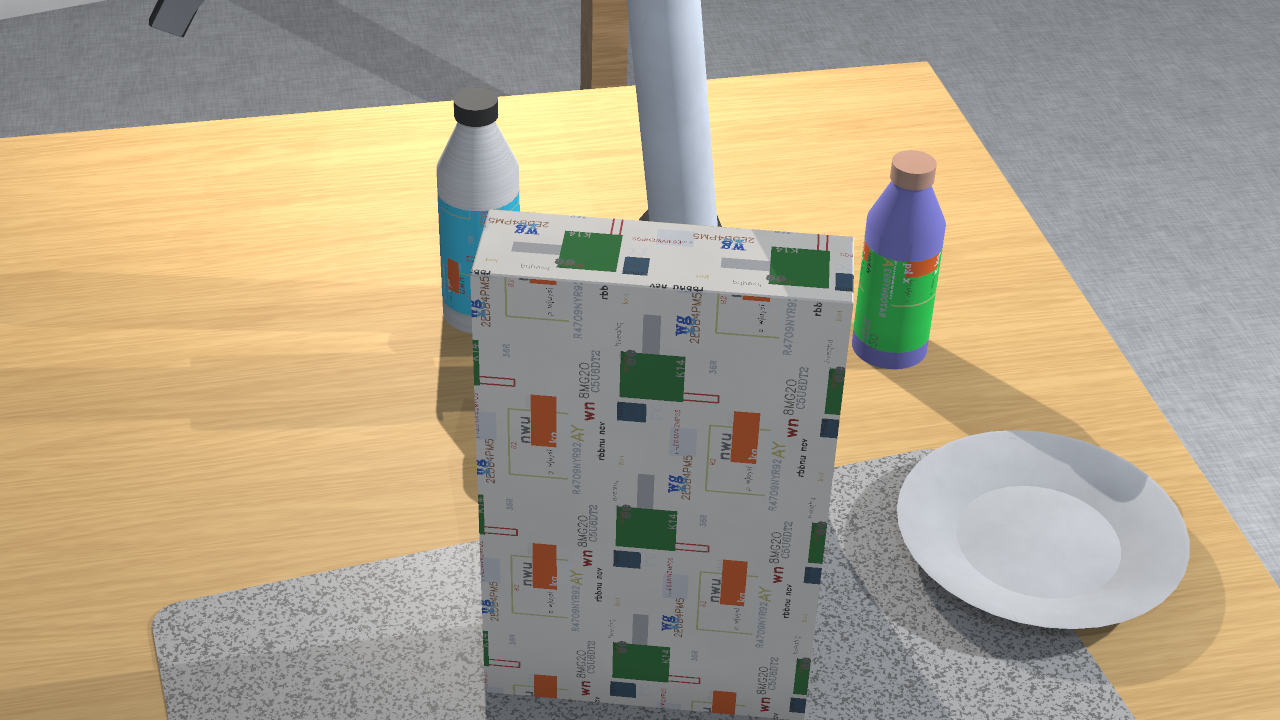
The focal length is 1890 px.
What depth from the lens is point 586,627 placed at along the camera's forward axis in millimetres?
1055

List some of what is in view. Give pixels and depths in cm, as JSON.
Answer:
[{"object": "plate", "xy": [1043, 529], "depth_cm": 121.3}]

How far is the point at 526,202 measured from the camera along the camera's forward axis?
1.506 meters

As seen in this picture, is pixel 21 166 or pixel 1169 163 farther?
pixel 1169 163

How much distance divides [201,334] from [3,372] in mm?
137

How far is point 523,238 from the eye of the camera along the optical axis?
0.937m

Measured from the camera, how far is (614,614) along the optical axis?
1047 millimetres

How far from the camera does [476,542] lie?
1195 millimetres

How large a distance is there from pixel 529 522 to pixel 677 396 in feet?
0.397

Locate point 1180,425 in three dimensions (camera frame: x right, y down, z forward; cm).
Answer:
(67.9, 8.2, 237.9)

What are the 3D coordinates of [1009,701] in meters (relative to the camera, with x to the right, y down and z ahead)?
(0.215, 0.199, 1.102)

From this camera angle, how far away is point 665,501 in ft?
3.254

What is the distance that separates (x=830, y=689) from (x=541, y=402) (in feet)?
0.909

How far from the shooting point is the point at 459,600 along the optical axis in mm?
1155

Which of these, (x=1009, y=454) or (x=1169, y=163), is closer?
(x=1009, y=454)

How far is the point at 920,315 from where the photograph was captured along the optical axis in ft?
4.345

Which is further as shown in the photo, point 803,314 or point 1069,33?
point 1069,33

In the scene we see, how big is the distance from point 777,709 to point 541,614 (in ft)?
0.486
